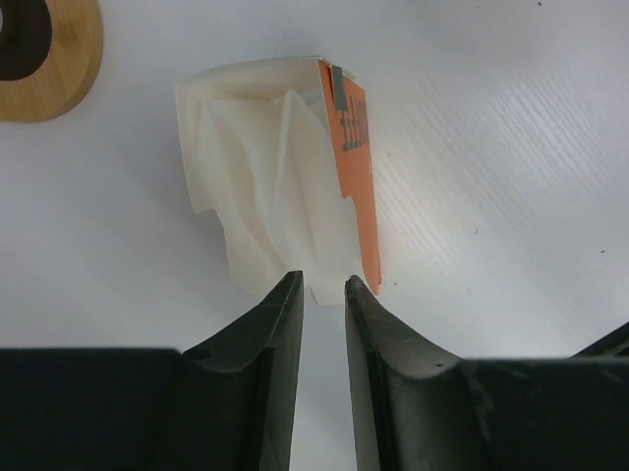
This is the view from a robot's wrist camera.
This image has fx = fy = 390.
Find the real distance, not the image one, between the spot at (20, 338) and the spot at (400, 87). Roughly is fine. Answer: 35 cm
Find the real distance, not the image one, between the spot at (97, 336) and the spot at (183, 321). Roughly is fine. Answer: 7 cm
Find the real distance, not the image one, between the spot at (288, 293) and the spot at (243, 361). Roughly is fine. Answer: 5 cm
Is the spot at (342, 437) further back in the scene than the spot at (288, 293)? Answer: Yep
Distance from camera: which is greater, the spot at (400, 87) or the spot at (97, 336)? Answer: The spot at (97, 336)
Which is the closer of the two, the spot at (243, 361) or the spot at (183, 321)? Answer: The spot at (243, 361)
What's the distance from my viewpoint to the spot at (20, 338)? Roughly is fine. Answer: 30 cm
